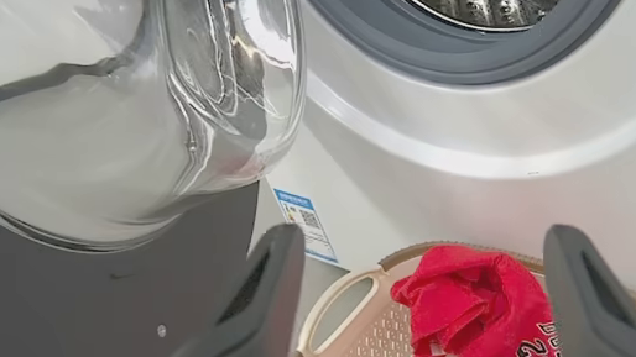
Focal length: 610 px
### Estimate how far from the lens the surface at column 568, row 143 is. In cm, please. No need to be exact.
46 centimeters.

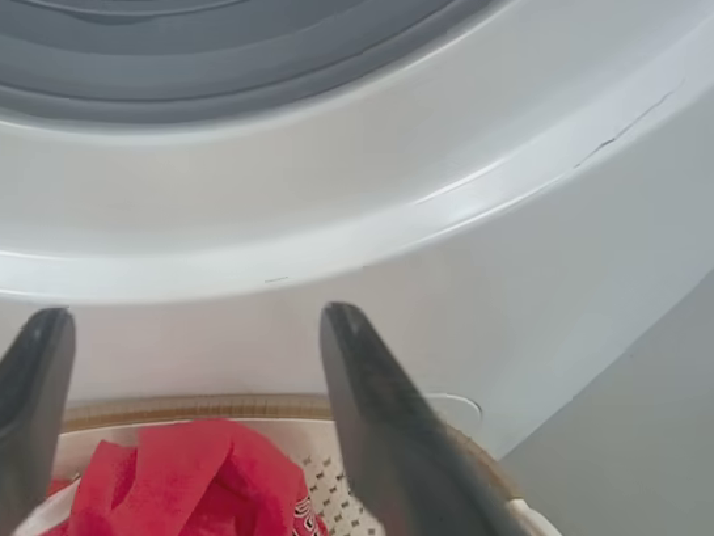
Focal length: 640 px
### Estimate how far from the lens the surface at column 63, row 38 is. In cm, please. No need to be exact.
20 centimeters.

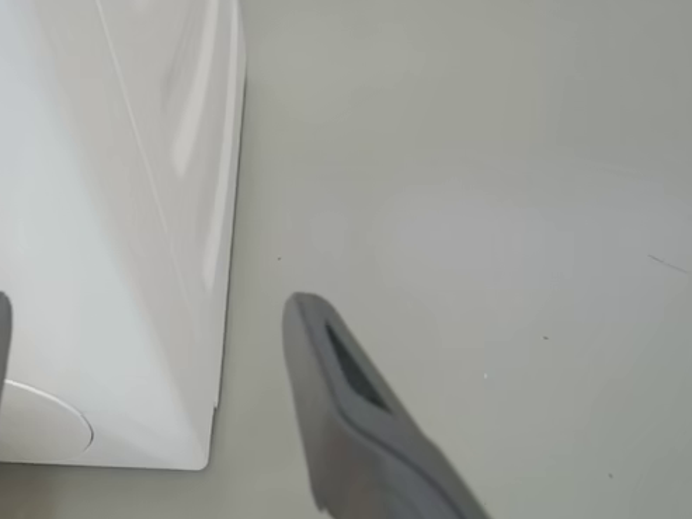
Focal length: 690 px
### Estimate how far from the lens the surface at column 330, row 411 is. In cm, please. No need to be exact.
9 centimeters.

